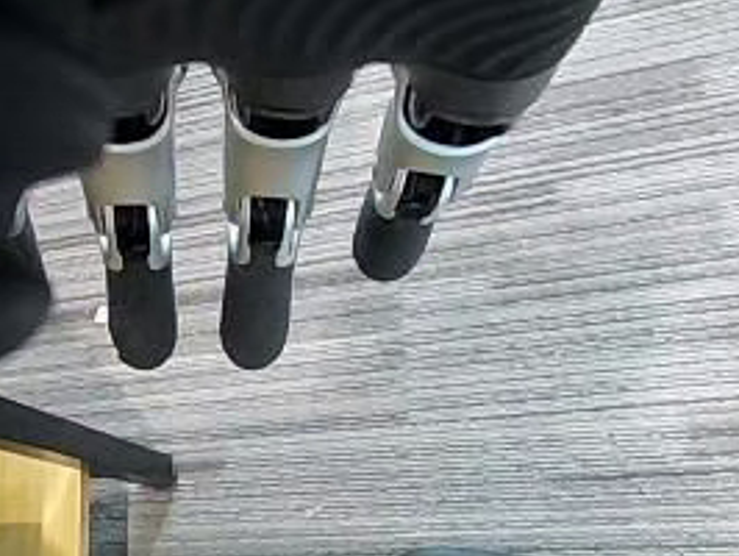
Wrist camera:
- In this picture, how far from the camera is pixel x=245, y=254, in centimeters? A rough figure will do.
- Maybe 16 centimeters.
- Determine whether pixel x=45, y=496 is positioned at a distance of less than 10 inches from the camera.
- no
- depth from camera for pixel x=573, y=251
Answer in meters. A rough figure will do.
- Roughly 0.58 meters from the viewpoint.
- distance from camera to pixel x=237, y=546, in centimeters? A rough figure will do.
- Maybe 57 centimeters.
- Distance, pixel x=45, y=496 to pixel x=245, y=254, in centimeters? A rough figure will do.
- That's roughly 42 centimeters.
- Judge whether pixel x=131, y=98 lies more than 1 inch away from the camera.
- yes
